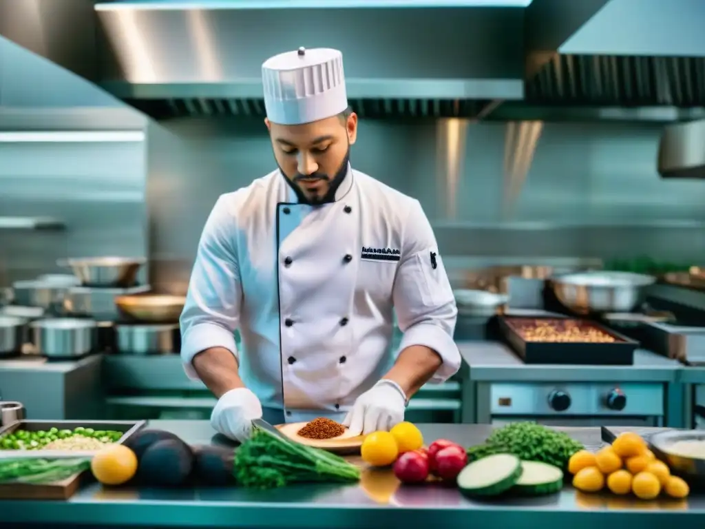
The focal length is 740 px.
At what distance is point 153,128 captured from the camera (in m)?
4.23

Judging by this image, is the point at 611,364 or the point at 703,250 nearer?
the point at 611,364

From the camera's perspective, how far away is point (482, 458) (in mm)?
1579

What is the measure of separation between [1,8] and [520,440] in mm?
1980

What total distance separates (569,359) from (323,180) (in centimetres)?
169

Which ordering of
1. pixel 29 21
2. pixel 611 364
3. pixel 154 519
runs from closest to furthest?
pixel 154 519, pixel 29 21, pixel 611 364

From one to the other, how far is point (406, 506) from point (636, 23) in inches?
89.5

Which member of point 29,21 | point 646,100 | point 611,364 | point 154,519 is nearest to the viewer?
point 154,519

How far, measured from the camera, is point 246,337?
2344 millimetres

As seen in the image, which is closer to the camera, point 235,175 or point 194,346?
point 194,346

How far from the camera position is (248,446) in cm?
152

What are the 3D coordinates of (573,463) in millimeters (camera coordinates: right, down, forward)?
(467, 420, 1568)

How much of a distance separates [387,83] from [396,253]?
1.42 metres

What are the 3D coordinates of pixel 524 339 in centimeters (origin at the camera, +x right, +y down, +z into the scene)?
(76, 33, 327)

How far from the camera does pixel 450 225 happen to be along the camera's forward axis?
425 cm

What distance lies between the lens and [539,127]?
421 cm

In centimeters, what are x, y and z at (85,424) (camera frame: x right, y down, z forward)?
(-67, 40, 187)

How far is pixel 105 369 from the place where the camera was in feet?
11.6

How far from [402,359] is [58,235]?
288 cm

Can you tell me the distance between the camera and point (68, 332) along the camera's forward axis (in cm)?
338

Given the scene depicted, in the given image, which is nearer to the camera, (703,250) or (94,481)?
(94,481)

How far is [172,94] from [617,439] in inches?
104

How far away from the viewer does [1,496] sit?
4.77 feet
